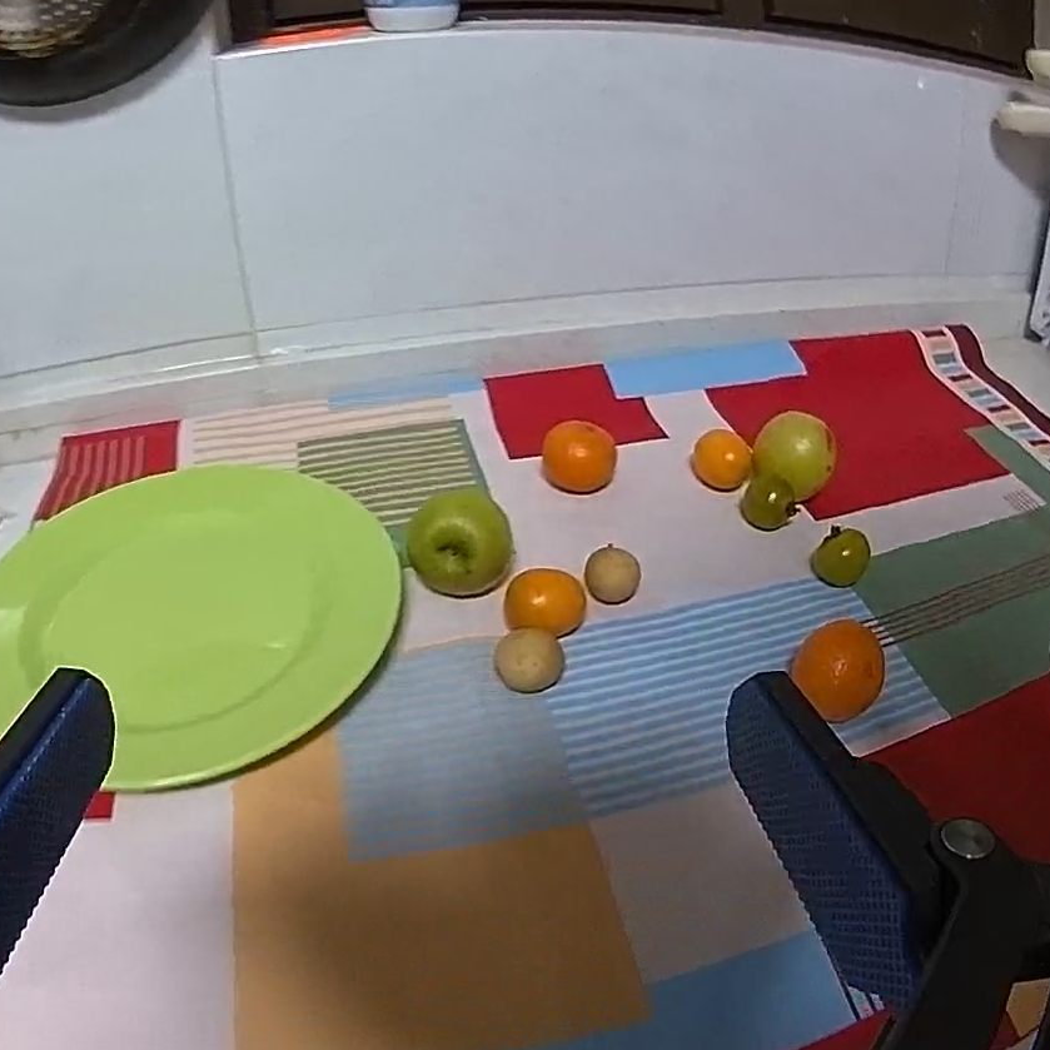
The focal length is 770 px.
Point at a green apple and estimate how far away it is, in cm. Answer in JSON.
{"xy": [459, 538], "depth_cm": 34.1}
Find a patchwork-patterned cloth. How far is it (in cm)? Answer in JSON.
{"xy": [487, 963], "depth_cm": 20.6}
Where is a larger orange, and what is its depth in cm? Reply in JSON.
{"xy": [841, 662], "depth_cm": 25.8}
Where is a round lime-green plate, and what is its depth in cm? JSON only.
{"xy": [229, 601], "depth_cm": 36.0}
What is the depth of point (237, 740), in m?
0.275
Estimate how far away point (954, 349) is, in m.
0.529
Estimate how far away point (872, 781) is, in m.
0.075
